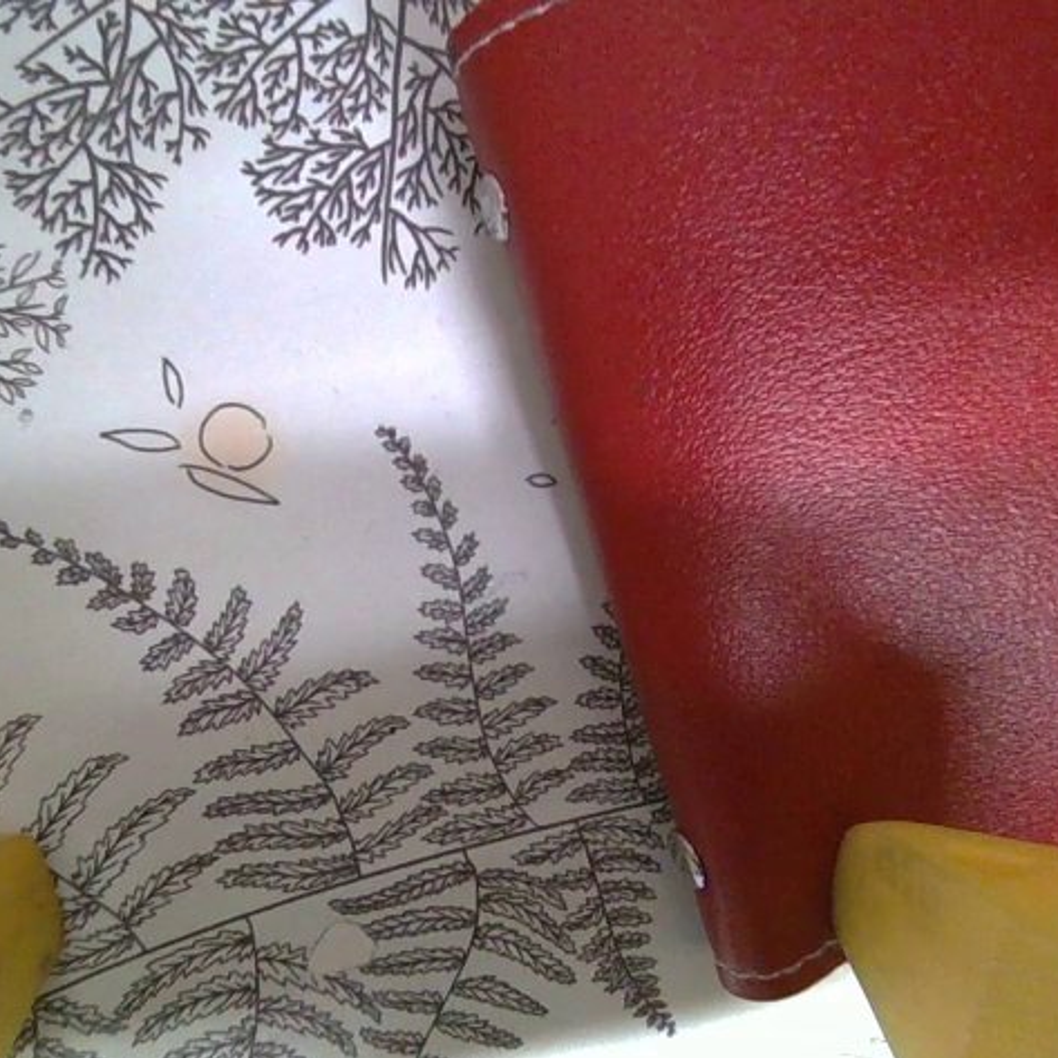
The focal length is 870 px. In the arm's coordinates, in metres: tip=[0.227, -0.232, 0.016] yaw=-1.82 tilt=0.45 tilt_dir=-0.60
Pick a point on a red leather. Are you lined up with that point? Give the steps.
Red leather: at (833, 235)
Spot straight below the gripper: (459, 840)
Error right in the picture ≈ 0.033 m
Error up in the picture ≈ 0.062 m
Picture right, in the arm's axes = (cos(yaw), sin(yaw)) = (cos(-1.82), sin(-1.82)) = (-0.247, -0.969)
Picture up, in the arm's axes = (-sin(yaw), cos(yaw)) = (0.969, -0.247)
Move = error right × picture right + error up × picture up = 0.033 × (-0.247, -0.969) + 0.062 × (0.969, -0.247) = (0.052, -0.047) m
New position = tip + move = (0.227, -0.232) + (0.052, -0.047) = (0.279, -0.279) m
Length of the move = √(0.052² + (-0.047)²) = 0.070 m
Lined up (within 0.02 m)? 0.070 ≥ 0.02, so no
